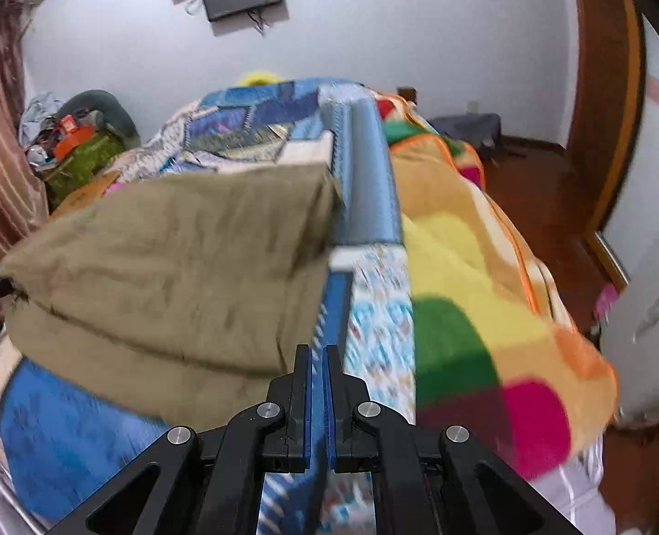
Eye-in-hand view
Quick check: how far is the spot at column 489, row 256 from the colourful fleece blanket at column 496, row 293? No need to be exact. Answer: 4 cm
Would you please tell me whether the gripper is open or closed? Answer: Nearly closed, with a narrow gap
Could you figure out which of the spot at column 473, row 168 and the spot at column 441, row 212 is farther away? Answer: The spot at column 473, row 168
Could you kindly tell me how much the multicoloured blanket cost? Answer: I can't tell its price from the photo.
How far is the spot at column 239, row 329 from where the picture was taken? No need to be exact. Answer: 18 cm
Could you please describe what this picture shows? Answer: A black two-fingered gripper is in front of a bed covered with patchwork fabric, a brown cloth and a multicoloured blanket, in a room with pale walls and a dark reddish floor.
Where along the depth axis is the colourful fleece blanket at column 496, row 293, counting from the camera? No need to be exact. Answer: 23 cm
